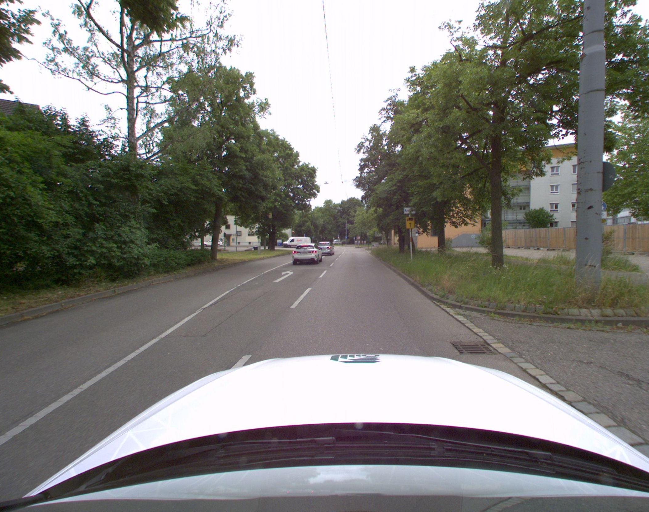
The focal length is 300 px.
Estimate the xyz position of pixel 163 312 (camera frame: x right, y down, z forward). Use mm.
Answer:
(-3671, 1274, 7408)

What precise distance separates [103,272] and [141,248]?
1.63 meters

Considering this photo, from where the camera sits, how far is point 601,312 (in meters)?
4.92

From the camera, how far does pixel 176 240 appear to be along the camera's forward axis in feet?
56.5

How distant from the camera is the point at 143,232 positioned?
13.0 meters

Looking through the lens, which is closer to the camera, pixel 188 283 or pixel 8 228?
pixel 8 228

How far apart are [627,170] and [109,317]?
38753 mm

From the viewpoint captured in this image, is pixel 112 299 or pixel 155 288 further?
pixel 155 288

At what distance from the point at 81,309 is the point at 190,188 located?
853 centimetres

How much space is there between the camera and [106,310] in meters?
7.79

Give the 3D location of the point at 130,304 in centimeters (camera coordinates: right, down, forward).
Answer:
(-511, 124, 860)

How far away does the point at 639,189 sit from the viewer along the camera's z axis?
905 inches

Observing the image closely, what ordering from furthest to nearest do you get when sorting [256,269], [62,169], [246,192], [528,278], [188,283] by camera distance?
[246,192]
[256,269]
[188,283]
[62,169]
[528,278]

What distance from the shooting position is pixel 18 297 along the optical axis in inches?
329

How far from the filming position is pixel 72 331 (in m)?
6.08

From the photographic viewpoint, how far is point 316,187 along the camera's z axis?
42.0m

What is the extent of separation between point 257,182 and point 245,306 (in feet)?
45.4

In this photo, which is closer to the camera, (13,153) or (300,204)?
(13,153)

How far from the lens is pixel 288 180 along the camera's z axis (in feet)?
120

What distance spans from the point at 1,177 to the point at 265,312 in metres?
6.50

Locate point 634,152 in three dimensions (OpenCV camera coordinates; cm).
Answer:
(2806, -919, 2418)

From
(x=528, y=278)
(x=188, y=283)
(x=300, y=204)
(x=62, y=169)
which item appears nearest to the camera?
(x=528, y=278)

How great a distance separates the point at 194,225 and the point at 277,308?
12.9m
